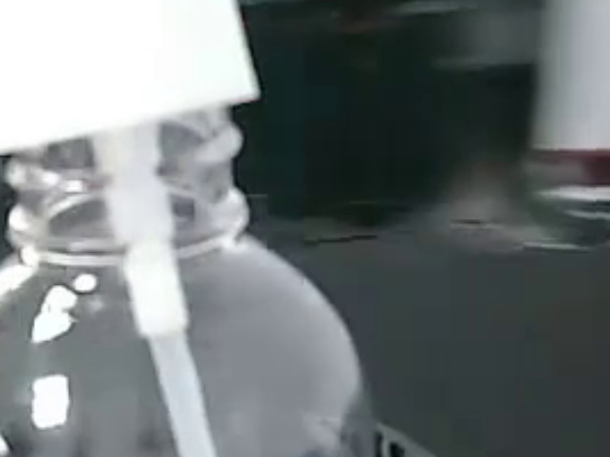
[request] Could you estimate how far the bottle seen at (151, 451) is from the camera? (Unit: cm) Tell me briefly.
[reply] Relative to the camera, the bottle seen at (151, 451) sits at a depth of 9.3 cm.
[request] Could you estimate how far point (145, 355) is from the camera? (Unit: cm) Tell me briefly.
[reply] Relative to the camera, point (145, 355) sits at a depth of 9.4 cm.
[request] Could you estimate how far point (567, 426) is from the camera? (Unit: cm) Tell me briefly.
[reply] Relative to the camera, point (567, 426) sits at a depth of 33.4 cm.
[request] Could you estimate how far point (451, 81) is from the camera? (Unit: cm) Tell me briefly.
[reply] Relative to the camera, point (451, 81) sits at a depth of 170.7 cm.
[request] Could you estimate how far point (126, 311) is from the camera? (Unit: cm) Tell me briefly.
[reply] Relative to the camera, point (126, 311) sits at a depth of 9.5 cm.
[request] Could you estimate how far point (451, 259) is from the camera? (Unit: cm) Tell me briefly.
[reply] Relative to the camera, point (451, 259) sits at a depth of 40.9 cm.
